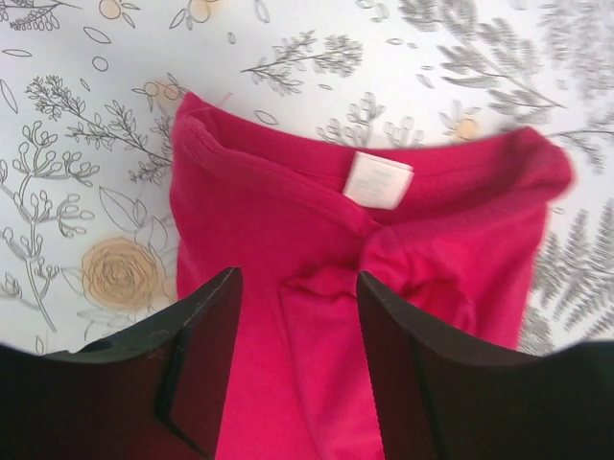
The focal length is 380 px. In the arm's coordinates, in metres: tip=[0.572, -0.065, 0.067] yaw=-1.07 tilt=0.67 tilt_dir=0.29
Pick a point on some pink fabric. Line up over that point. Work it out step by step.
Pink fabric: at (261, 206)
Where the gripper would land: (285, 253)
Error right in the picture ≈ -0.011 m
Error up in the picture ≈ 0.024 m
Picture right, in the arm's axes = (cos(yaw), sin(yaw)) = (cos(-1.07), sin(-1.07)) = (0.480, -0.877)
Picture up, in the arm's axes = (-sin(yaw), cos(yaw)) = (0.877, 0.480)
Move = error right * picture right + error up * picture up = -0.011 * (0.480, -0.877) + 0.024 * (0.877, 0.480) = (0.016, 0.021) m
Target = tip + move = (0.572, -0.065) + (0.016, 0.021) = (0.588, -0.044) m
Distance to move = sqrt(0.016^2 + 0.021^2) = 0.026 m
Lined up before the move (within 0.02 m)? 0.026 >= 0.02, so no
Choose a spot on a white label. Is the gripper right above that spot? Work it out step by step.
White label: at (378, 181)
Where the gripper would land: (285, 253)
Error right in the picture ≈ 0.043 m
Error up in the picture ≈ 0.036 m
Picture right, in the arm's axes = (cos(yaw), sin(yaw)) = (cos(-1.07), sin(-1.07)) = (0.480, -0.877)
Picture up, in the arm's axes = (-sin(yaw), cos(yaw)) = (0.877, 0.480)
Move = error right * picture right + error up * picture up = 0.043 * (0.480, -0.877) + 0.036 * (0.877, 0.480) = (0.052, -0.020) m
Target = tip + move = (0.572, -0.065) + (0.052, -0.020) = (0.624, -0.085) m
Distance to move = sqrt(0.052^2 + (-0.020)^2) = 0.056 m
Lined up (within 0.02 m)? 0.056 >= 0.02, so no
